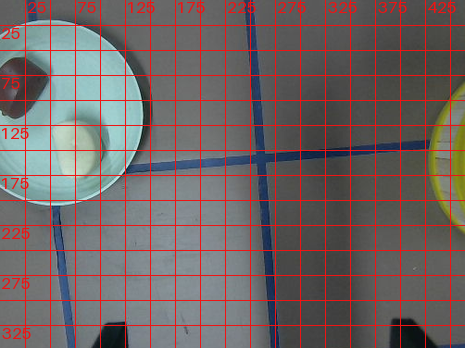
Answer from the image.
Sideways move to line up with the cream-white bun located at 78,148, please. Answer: 17 centimeters to the left
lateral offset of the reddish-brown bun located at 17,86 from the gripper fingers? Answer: 23 centimeters to the left
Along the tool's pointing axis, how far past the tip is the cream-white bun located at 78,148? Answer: about 30 centimeters
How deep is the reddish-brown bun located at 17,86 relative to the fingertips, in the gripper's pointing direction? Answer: about 30 centimeters
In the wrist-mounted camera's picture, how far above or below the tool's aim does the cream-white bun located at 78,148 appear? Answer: 5 centimeters up
